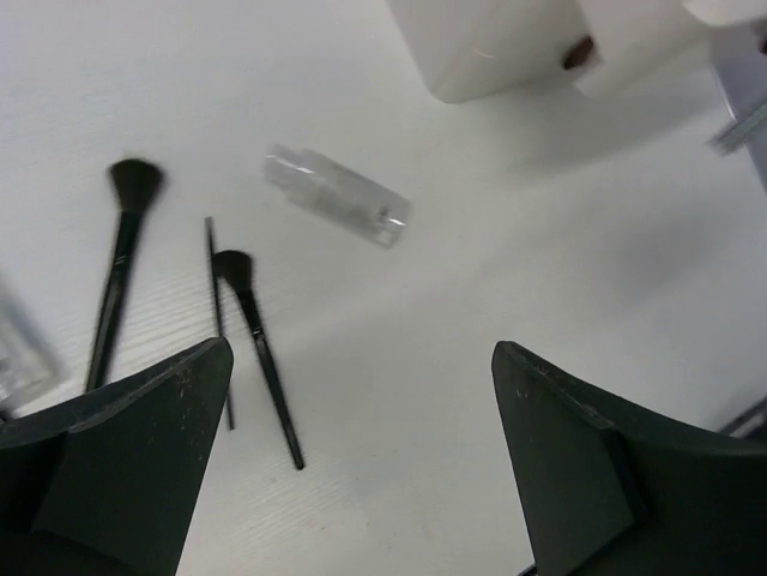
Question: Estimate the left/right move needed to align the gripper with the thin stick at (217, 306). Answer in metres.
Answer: 0.118 metres to the left

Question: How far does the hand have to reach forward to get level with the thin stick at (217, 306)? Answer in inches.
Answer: around 5.4 inches

